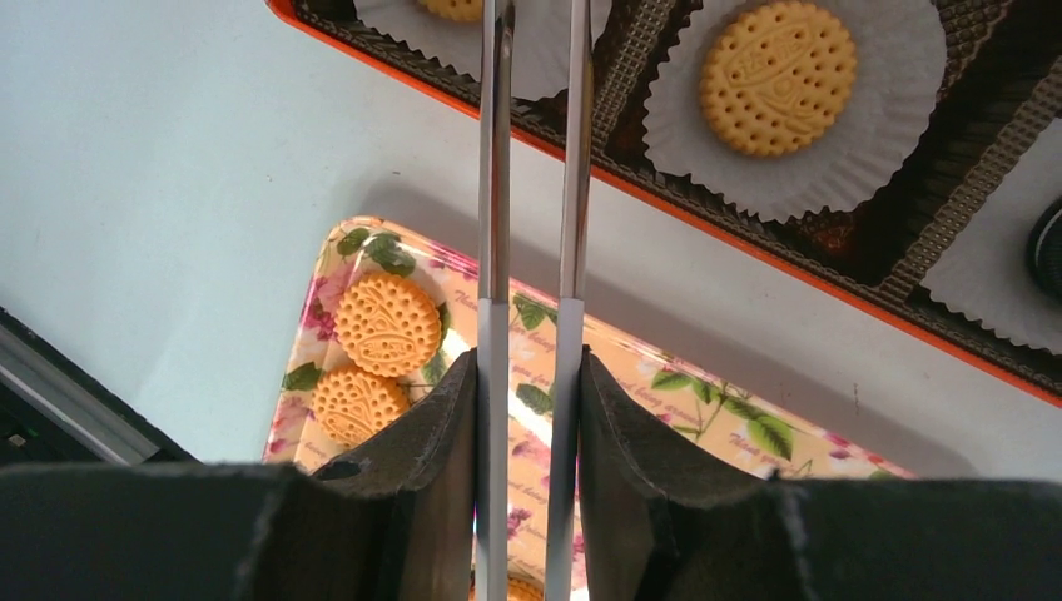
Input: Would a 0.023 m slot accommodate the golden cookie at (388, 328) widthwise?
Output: No.
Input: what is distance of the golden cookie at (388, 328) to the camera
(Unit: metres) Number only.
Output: 0.237
